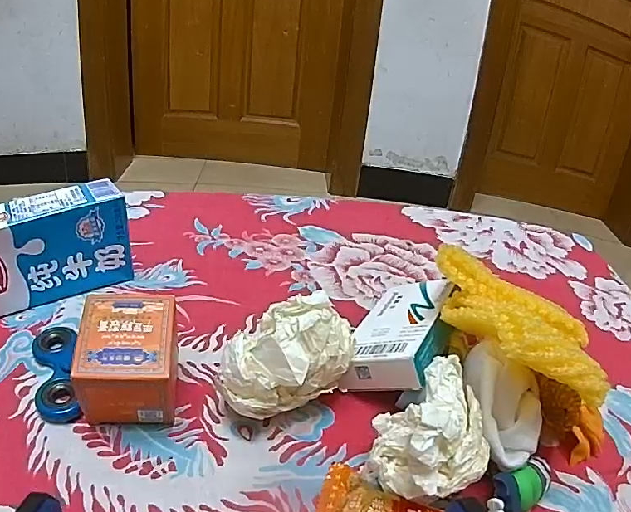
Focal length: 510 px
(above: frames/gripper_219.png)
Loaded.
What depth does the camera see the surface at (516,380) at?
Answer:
Maybe 8.6 in.
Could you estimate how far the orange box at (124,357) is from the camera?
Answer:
It's 8.1 in away.
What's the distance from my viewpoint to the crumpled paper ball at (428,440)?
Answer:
It's 6.7 in away.
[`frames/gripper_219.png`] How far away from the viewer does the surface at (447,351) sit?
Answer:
The depth is 10.4 in.
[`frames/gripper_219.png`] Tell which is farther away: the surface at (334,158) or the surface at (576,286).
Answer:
That's the surface at (334,158).
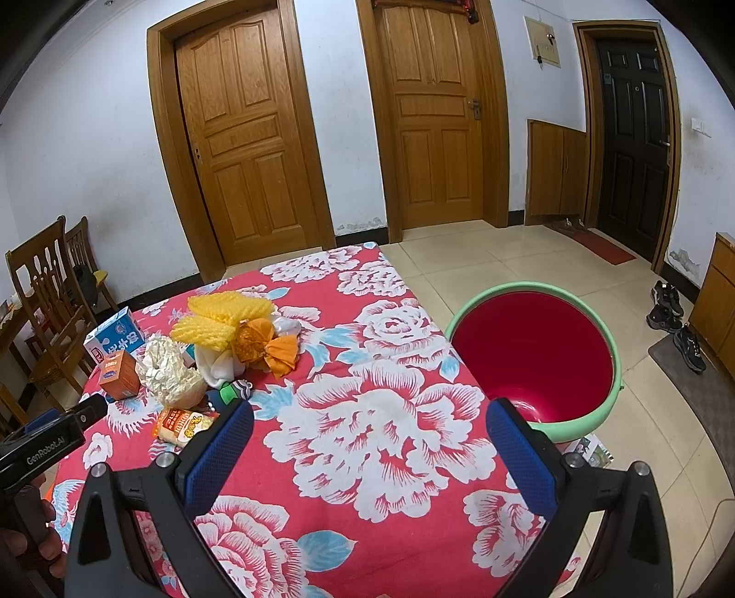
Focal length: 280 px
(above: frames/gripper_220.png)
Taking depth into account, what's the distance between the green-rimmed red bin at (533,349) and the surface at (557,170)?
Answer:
That's roughly 85.7 in.
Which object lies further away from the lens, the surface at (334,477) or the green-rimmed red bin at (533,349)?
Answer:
The green-rimmed red bin at (533,349) is farther.
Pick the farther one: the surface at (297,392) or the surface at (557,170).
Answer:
The surface at (557,170).
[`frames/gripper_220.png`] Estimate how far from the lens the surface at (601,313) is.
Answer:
40.8 in, roughly.
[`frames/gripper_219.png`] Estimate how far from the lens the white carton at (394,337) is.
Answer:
10.3 in, roughly.
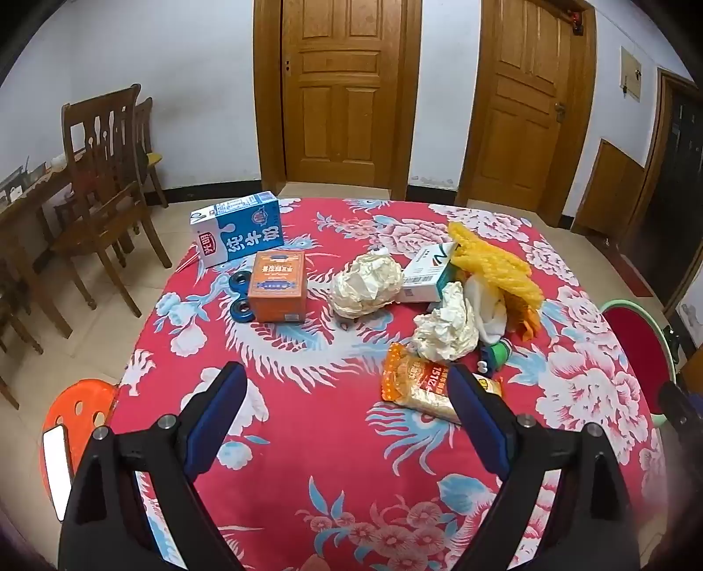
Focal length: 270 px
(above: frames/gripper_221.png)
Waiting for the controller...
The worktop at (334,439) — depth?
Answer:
It's about 6.6 in away.
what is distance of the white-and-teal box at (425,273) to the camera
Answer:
Around 9.8 in.
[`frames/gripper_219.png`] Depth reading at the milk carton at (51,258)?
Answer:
11.6 in or so.
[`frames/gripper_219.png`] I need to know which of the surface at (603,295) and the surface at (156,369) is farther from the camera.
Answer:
The surface at (603,295) is more distant.
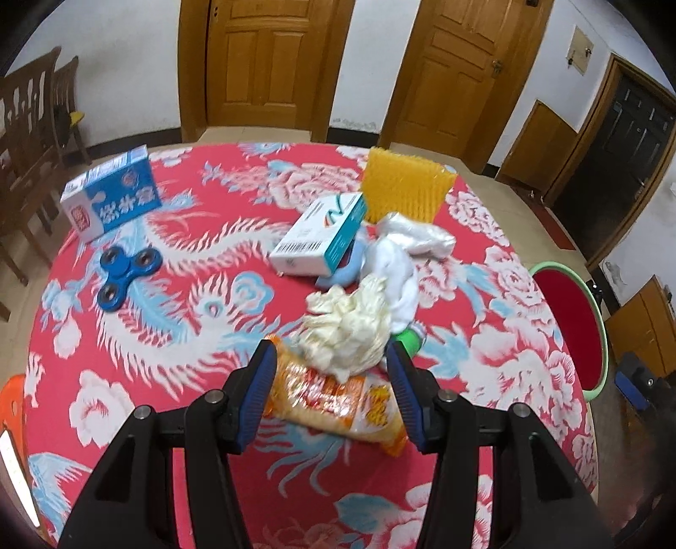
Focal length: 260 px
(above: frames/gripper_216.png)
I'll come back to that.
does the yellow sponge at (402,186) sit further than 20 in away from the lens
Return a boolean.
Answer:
false
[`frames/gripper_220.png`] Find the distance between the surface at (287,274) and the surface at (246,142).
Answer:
About 65.0 in, straight-line.
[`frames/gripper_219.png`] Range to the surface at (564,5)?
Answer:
It's roughly 65.9 in from the lens.
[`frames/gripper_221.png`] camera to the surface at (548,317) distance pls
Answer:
The camera is 9.8 in from the surface at (548,317).
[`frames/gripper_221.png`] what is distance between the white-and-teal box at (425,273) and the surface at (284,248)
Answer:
Roughly 7.0 in.
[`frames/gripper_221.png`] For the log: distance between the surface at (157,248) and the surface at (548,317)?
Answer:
I'd say 57.4 in.
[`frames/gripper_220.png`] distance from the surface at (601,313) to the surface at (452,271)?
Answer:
The distance is about 33.6 in.
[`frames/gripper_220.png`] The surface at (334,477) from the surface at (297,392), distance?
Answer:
Estimated: 3.7 in.
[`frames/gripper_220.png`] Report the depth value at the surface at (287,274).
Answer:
18.4 in.
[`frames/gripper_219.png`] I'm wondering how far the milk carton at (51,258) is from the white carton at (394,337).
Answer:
8.5 in or so.
